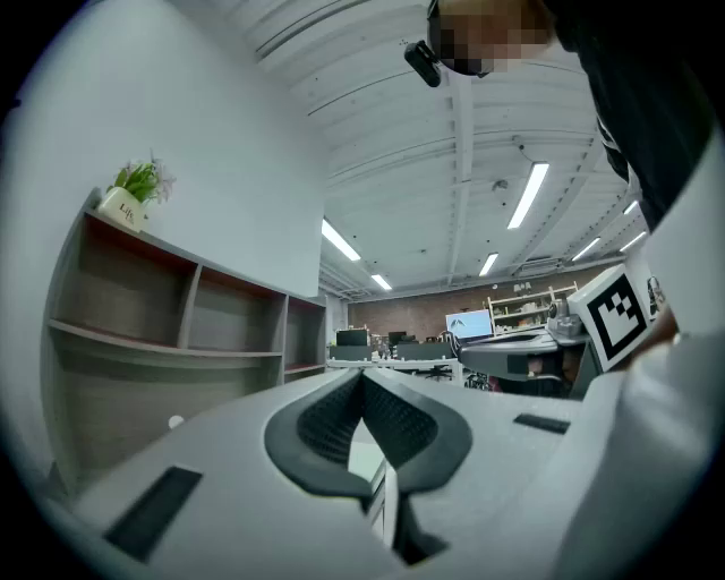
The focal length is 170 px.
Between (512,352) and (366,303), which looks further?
(366,303)

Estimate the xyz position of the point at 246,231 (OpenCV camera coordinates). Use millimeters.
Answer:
(-461, -232, 594)

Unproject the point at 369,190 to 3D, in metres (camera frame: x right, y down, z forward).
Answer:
(0.119, -1.348, 2.149)

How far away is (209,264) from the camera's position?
1.135 feet

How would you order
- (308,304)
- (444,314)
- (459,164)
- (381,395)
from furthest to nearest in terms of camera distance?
1. (444,314)
2. (459,164)
3. (308,304)
4. (381,395)

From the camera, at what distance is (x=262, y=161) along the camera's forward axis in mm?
673

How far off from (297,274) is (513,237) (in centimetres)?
430.7

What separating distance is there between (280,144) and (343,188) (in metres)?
1.398

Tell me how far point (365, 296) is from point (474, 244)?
3413 mm

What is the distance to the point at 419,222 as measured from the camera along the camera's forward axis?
2.780m

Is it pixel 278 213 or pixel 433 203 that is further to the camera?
pixel 433 203

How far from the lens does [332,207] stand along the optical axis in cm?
243.1

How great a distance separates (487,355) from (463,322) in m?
4.824

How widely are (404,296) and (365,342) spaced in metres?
2.534

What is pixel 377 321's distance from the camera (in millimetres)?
5206

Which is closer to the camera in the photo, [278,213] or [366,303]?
[278,213]

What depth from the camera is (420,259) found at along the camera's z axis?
4023 millimetres

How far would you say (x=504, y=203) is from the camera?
2.136 meters

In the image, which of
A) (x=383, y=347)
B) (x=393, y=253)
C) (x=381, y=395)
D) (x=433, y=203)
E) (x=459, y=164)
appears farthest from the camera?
(x=393, y=253)

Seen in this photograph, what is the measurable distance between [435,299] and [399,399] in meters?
5.254

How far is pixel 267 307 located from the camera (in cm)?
61.8

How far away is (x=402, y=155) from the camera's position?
1632 millimetres

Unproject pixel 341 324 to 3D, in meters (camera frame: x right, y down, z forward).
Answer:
(-0.631, 1.140, 5.402)
